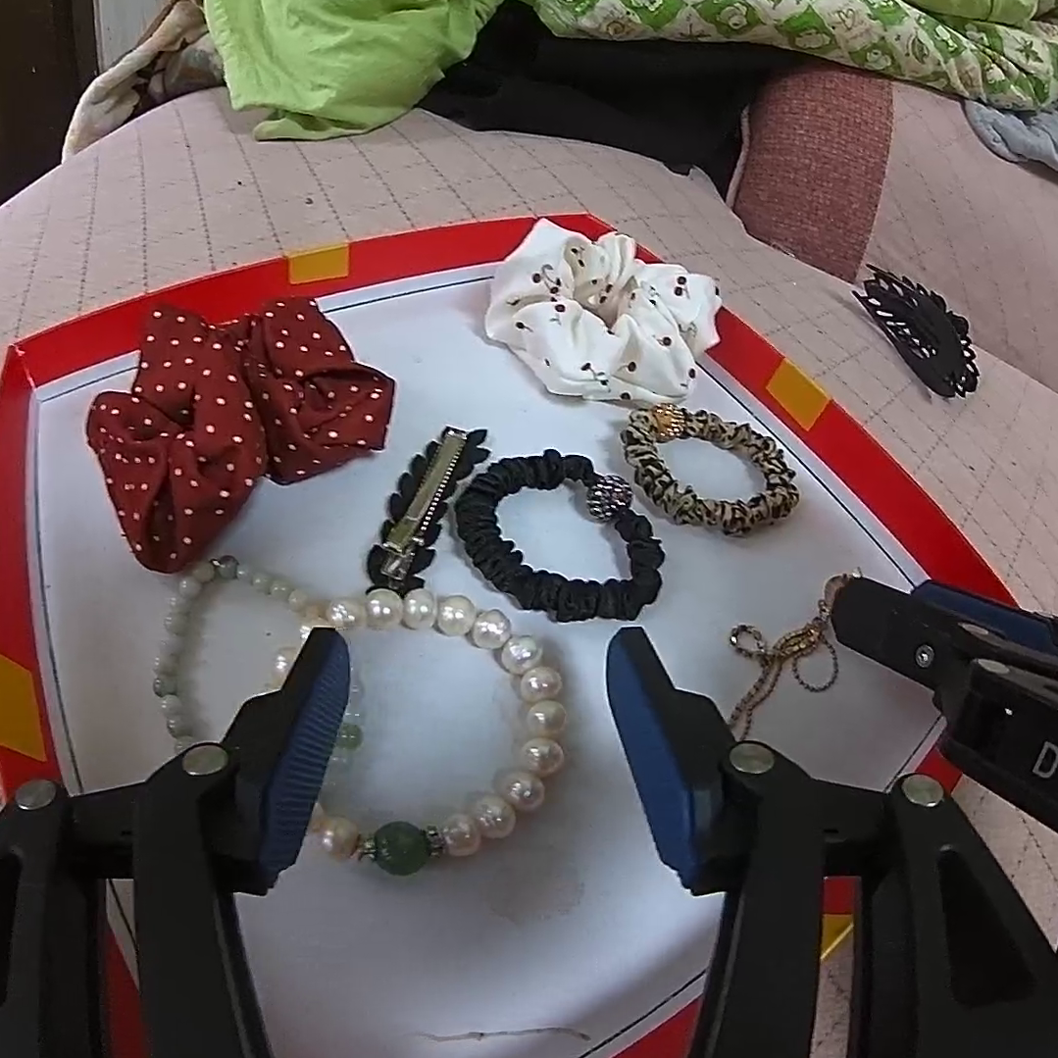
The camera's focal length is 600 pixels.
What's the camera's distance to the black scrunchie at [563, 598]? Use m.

0.150

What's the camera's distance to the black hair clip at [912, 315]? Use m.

0.295

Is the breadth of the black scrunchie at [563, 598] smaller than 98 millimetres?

yes

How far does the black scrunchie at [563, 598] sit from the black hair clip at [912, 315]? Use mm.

318

